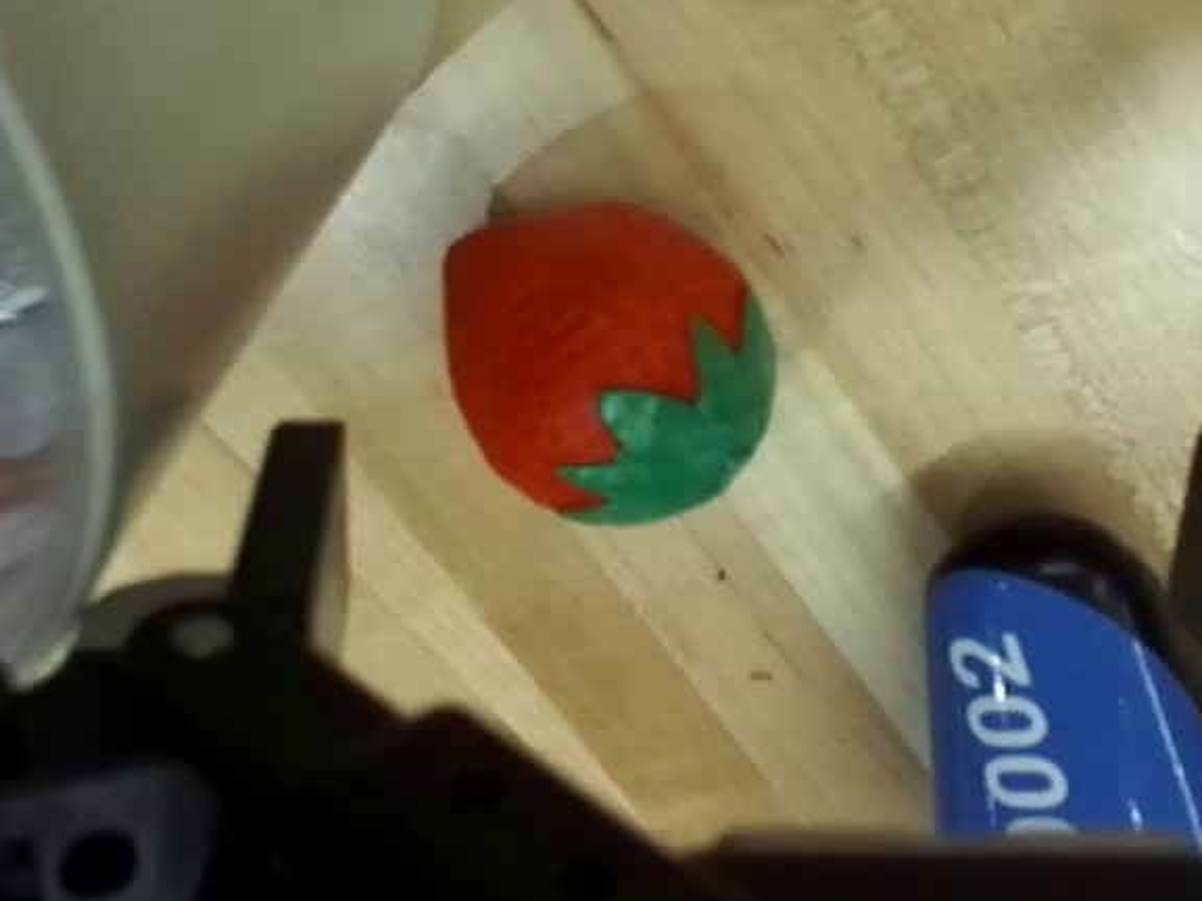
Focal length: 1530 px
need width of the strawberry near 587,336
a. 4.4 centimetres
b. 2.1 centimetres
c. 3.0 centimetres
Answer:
a. 4.4 centimetres
